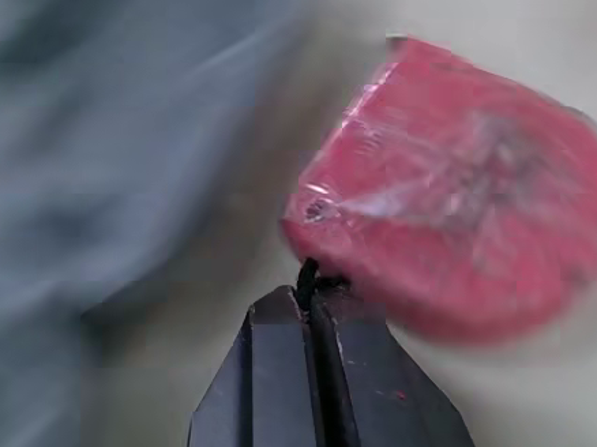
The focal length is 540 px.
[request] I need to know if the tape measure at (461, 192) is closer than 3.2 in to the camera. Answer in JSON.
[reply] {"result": false}
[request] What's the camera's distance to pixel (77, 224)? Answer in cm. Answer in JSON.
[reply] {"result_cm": 11.0}
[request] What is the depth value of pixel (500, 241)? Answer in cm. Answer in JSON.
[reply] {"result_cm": 10.4}
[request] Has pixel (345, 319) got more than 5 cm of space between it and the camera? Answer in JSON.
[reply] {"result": true}
